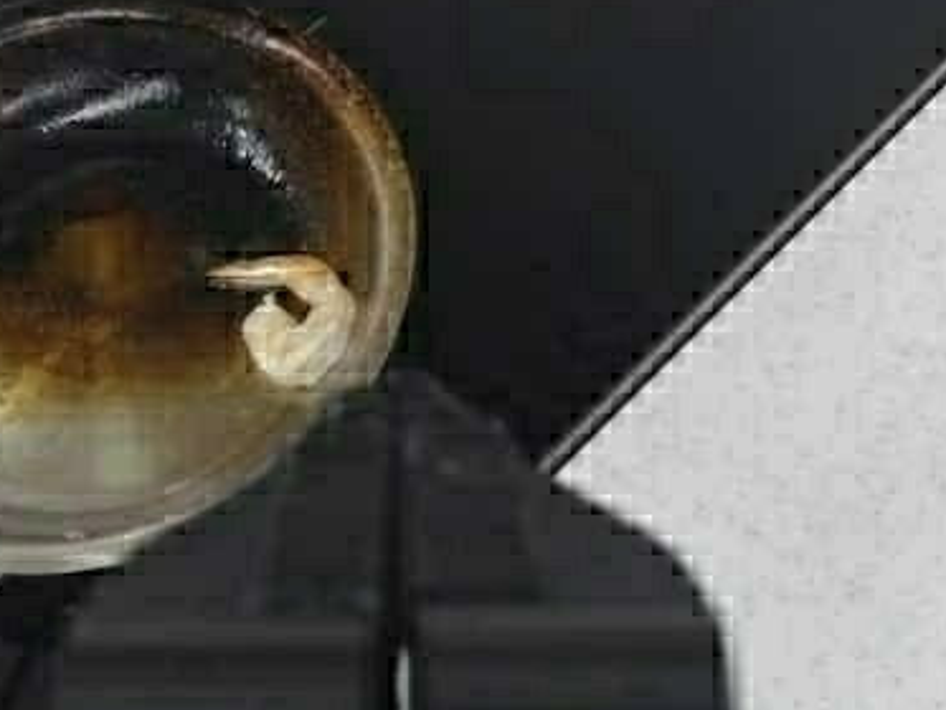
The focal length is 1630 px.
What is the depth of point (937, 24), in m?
0.553
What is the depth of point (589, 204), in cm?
52.8
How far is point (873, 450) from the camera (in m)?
0.484
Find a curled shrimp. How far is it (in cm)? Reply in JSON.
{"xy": [295, 353], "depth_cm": 50.1}
